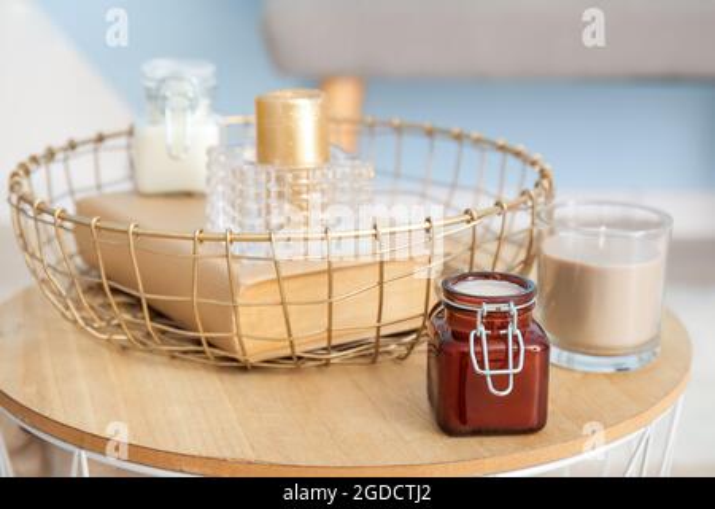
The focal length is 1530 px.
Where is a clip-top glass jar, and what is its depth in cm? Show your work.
Location: (488, 357)
Endpoints: (482, 272), (491, 433)
Apparent size = √((491 − 482)² + (433 − 272)²) = 161 px
Physical size ≈ 8.3 cm
Distance from the camera = focal length × physical size ÷ apparent size = 1530 × 8.3 ÷ 161 = 78.9 cm
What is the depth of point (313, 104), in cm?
91.4
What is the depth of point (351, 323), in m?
0.887
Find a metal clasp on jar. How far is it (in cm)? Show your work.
Location: (486, 349)
Endpoints: (496, 306), (501, 396)
Apparent size = √((501 − 496)² + (396 − 306)²) = 90 px
Physical size ≈ 4.6 cm
Distance from the camera = focal length × physical size ÷ apparent size = 1530 × 4.6 ÷ 90 = 78.2 cm
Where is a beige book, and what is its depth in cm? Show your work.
Location: (250, 282)
Endpoints: (75, 234), (418, 326)
Apparent size = √((418 − 75)² + (326 − 234)²) = 355 px
Physical size ≈ 20.6 cm
Distance from the camera = focal length × physical size ÷ apparent size = 1530 × 20.6 ÷ 355 = 88.8 cm
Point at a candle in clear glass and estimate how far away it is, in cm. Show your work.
Location: (602, 283)
Endpoints: (602, 202), (602, 371)
Apparent size = 371 − 202 = 169 px
Physical size ≈ 9.8 cm
Distance from the camera = focal length × physical size ÷ apparent size = 1530 × 9.8 ÷ 169 = 88.7 cm
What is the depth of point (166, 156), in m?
1.029
